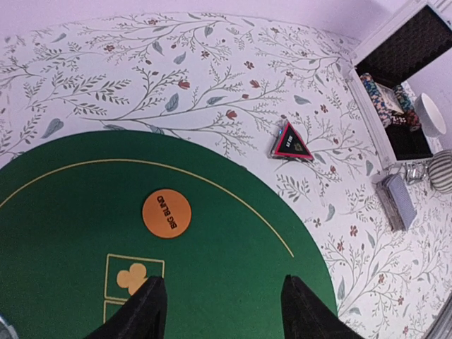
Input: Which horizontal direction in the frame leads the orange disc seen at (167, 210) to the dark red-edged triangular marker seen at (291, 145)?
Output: right
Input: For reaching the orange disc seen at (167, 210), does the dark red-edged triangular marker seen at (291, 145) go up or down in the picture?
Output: down
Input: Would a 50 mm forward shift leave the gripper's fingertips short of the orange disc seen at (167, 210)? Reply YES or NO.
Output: YES
